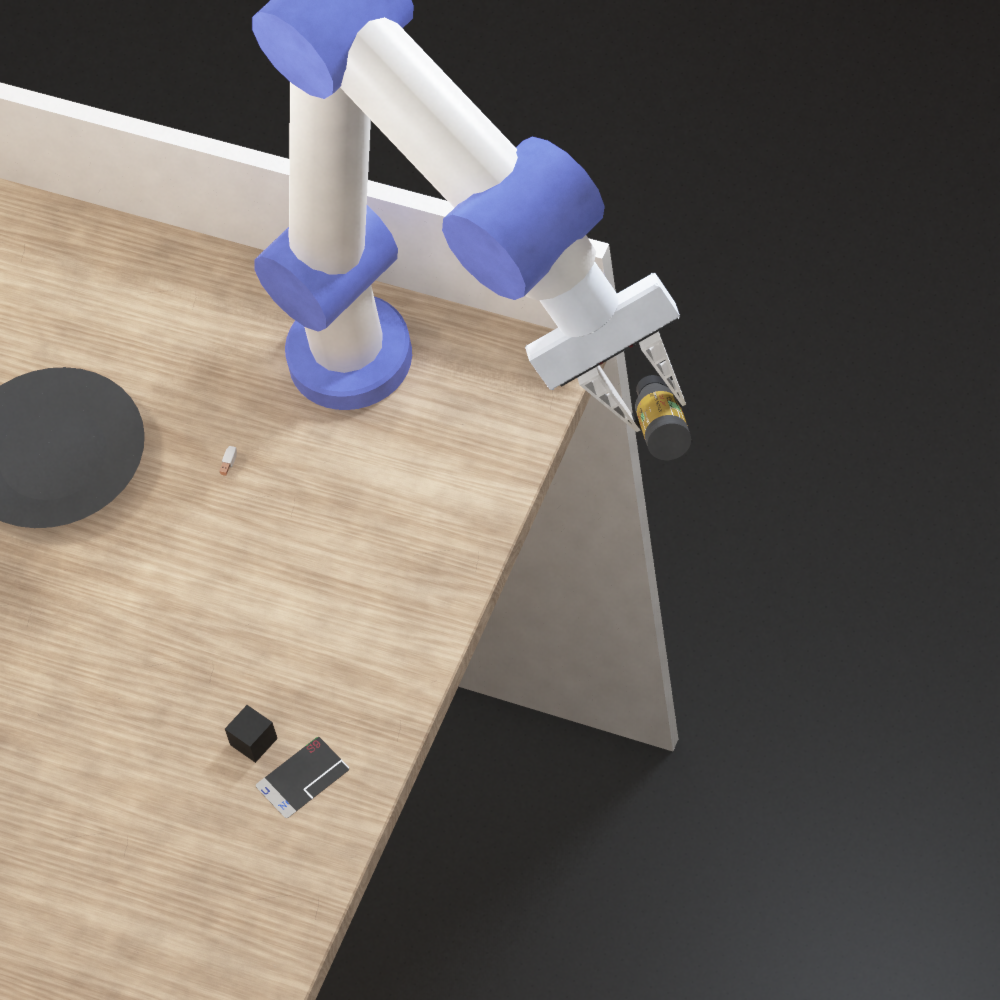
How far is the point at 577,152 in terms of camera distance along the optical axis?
566.2 cm

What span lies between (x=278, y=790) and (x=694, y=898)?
1.066 m

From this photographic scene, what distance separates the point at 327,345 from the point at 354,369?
53mm

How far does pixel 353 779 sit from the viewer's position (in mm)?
4077

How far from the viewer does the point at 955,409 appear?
5.360m

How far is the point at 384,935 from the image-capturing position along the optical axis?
16.492 ft

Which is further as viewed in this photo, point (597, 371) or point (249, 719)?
point (249, 719)

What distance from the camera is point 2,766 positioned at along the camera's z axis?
413.0 centimetres

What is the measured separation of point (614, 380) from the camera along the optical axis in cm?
439.5

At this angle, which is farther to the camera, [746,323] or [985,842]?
[746,323]

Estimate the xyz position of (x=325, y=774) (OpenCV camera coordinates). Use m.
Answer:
(-0.182, 0.286, 4.082)

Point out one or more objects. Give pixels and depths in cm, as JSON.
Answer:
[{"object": "bottle", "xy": [661, 419], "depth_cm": 382.9}, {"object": "card", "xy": [302, 777], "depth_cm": 408.3}]

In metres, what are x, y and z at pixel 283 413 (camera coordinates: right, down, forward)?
(-0.239, -0.096, 4.331)

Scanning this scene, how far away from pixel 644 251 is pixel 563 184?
188.3cm

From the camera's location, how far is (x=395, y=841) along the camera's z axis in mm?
5097

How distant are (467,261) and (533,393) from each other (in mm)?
592

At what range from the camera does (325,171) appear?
12.926ft

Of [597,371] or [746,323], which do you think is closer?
[597,371]
